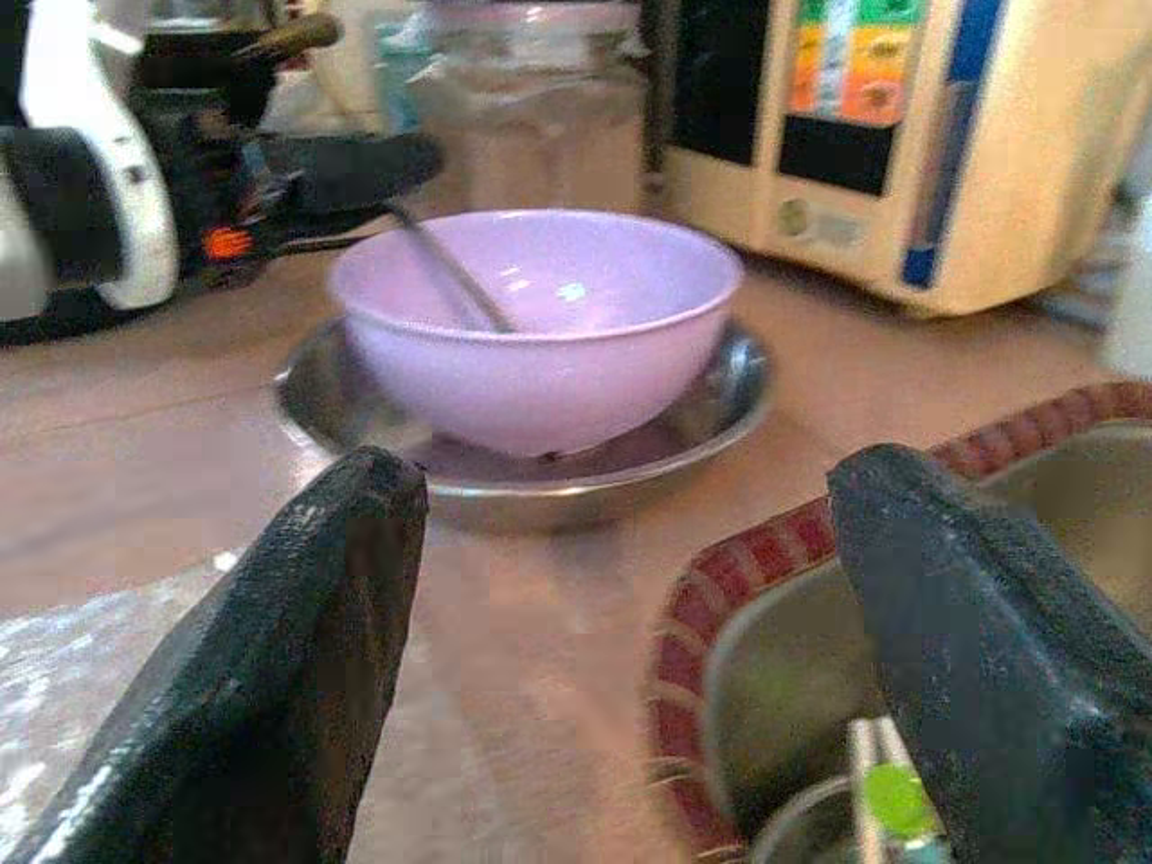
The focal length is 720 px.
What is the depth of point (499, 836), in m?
0.150
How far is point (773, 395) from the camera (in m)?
0.241
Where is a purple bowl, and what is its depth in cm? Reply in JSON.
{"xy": [614, 297], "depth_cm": 31.2}
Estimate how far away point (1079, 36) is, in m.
0.287
